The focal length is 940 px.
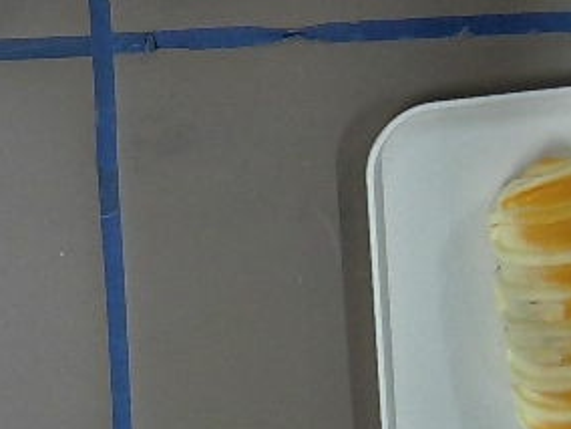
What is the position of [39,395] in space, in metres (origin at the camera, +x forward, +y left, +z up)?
(0.478, 0.129, -0.095)

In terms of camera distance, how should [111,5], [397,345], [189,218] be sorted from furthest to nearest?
[397,345] → [189,218] → [111,5]

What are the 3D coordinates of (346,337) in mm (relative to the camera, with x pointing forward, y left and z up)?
(497, -32, -64)

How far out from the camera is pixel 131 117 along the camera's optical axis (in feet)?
1.481

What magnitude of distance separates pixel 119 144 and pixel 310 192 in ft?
0.323

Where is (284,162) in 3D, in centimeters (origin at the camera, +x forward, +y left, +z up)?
(46.9, 0.1, 2.6)

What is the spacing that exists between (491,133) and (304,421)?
0.177 meters

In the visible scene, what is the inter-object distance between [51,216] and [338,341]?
0.535 feet

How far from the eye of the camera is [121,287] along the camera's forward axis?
0.471 m

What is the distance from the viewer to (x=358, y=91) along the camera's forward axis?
18.36 inches

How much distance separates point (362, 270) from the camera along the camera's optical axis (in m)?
0.490

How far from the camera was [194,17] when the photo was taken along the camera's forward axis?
445mm

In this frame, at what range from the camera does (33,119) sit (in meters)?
0.444

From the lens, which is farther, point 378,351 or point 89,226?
point 378,351

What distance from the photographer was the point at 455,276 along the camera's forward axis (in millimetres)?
496

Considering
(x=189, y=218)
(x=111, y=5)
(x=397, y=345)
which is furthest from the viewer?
(x=397, y=345)

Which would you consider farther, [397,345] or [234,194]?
[397,345]

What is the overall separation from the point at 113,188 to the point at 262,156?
2.97 inches

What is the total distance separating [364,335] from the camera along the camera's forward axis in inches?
19.63

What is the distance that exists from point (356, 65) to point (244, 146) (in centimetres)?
6.7

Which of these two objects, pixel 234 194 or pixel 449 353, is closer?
pixel 234 194

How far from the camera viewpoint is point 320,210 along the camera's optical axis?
0.478 meters

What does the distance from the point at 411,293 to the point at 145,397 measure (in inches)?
5.84
